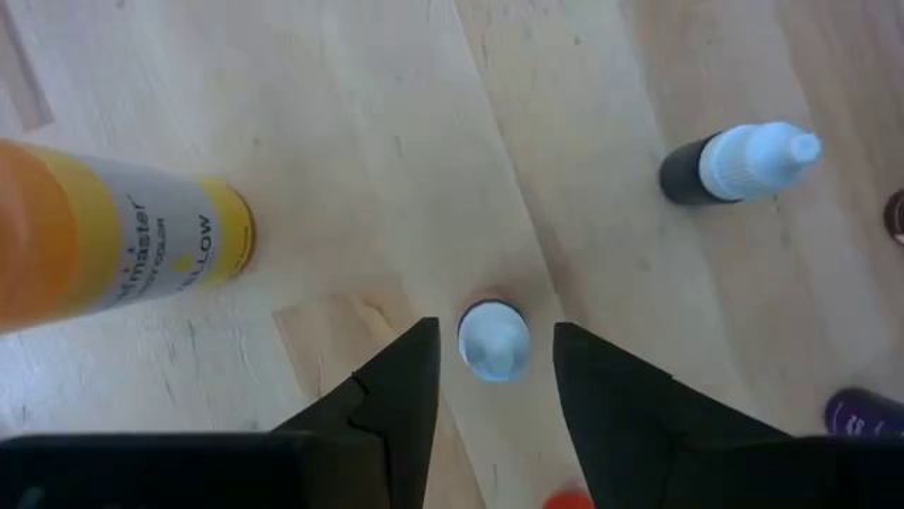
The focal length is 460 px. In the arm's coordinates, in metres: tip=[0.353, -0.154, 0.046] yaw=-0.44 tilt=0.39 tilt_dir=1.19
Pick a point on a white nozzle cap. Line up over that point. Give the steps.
White nozzle cap: at (735, 161)
Where the gripper would land: (491, 324)
Gap right in the image ≈ 0.055 m
Gap up in the image ≈ 0.041 m
Image right, in the arm's axes = (cos(yaw), sin(yaw)) = (cos(-0.44), sin(-0.44)) = (0.905, -0.426)
Image up, in the arm's axes = (-sin(yaw), cos(yaw)) = (0.426, 0.905)
Move = gap right · image right + gap up · image up = 0.055 · (0.905, -0.426) + 0.041 · (0.426, 0.905) = (0.067, 0.014) m
New position = tip + move = (0.353, -0.154) + (0.067, 0.014) = (0.420, -0.140) m
Length of the move = √(0.067² + 0.014²) = 0.068 m
Already lined up (within 0.02 m)? 0.068 ≥ 0.02, so no
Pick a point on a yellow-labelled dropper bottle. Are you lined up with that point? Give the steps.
Yellow-labelled dropper bottle: at (122, 236)
Where the gripper would land: (491, 324)
Gap right in the image ≈ -0.074 m
Gap up in the image ≈ 0.023 m
Image right, in the arm's axes = (cos(yaw), sin(yaw)) = (cos(-0.44), sin(-0.44)) = (0.905, -0.426)
Image up, in the arm's axes = (-sin(yaw), cos(yaw)) = (0.426, 0.905)
Move = gap right · image right + gap up · image up = -0.074 · (0.905, -0.426) + 0.023 · (0.426, 0.905) = (-0.057, 0.052) m
New position = tip + move = (0.353, -0.154) + (-0.057, 0.052) = (0.296, -0.102) m
Length of the move = √((-0.057)² + 0.052²) = 0.077 m
Lined up (within 0.02 m)? 0.077 ≥ 0.02, so no
